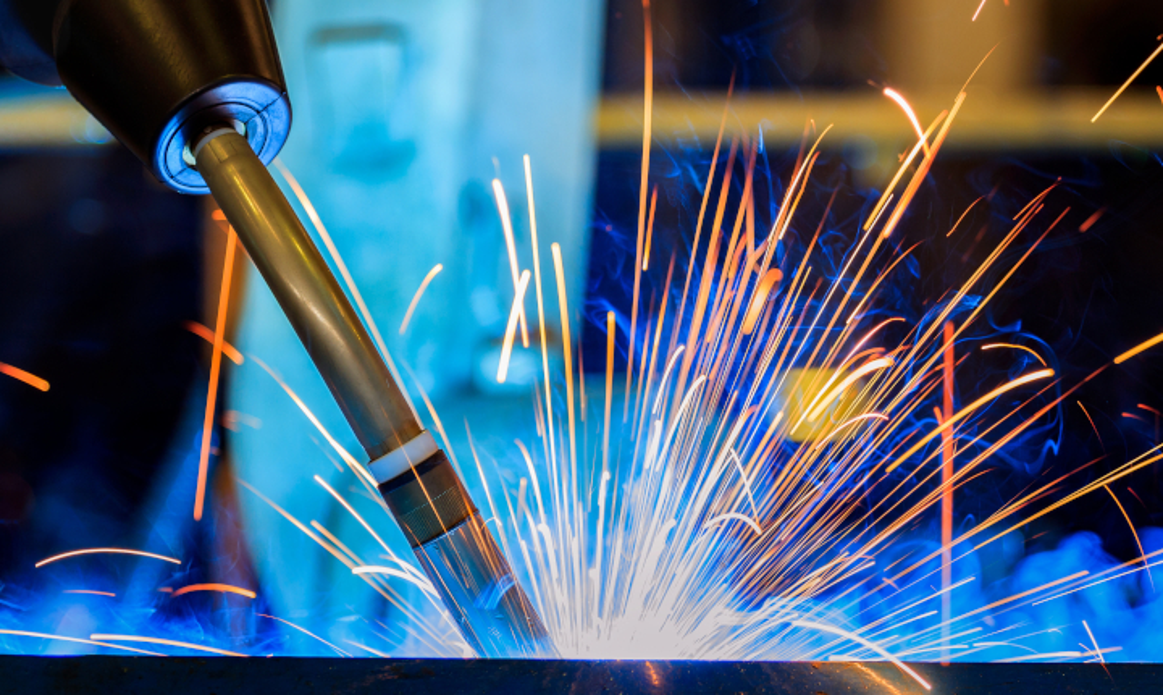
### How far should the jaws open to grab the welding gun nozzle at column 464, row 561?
2.4 centimeters.

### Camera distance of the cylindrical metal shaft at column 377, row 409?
21.1 centimeters.

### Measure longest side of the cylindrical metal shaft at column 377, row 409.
18.3 centimeters.

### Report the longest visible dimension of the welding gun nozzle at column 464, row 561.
7.3 centimeters.

